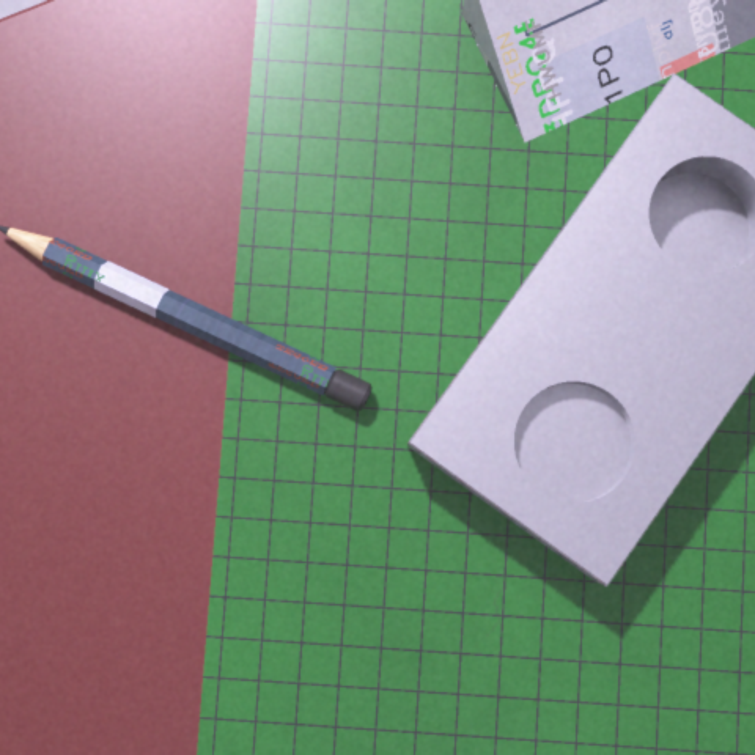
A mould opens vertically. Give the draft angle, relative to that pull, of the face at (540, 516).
90°.
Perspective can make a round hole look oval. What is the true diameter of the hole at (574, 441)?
1.2in.
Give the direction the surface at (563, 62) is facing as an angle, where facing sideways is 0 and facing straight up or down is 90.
54°.
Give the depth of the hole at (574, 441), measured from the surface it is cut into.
0.2in.
